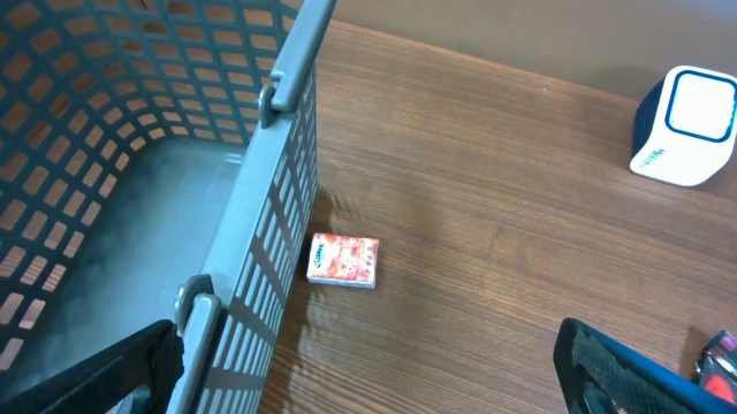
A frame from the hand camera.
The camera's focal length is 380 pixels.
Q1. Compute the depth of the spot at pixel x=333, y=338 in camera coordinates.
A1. 39.3 centimetres.

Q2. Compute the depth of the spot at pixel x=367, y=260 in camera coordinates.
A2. 40.3 centimetres.

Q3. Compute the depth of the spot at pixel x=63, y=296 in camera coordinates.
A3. 37.5 centimetres.

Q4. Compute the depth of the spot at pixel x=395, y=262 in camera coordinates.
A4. 43.3 centimetres.

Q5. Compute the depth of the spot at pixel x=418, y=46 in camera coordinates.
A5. 60.6 centimetres.

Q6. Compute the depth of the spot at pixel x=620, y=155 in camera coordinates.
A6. 50.6 centimetres.

